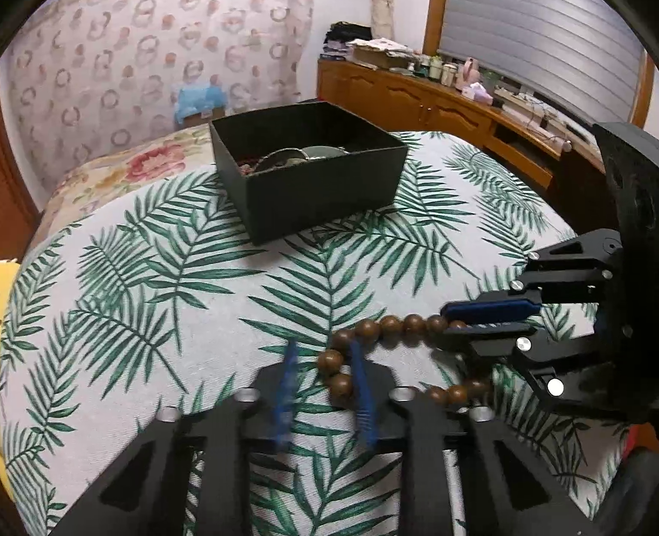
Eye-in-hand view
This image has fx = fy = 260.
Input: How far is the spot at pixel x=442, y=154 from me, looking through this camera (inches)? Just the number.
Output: 12.4
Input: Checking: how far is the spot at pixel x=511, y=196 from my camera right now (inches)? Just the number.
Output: 10.7
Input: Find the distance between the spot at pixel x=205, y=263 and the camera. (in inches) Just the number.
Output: 6.5
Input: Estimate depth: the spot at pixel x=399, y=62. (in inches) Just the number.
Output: 49.8
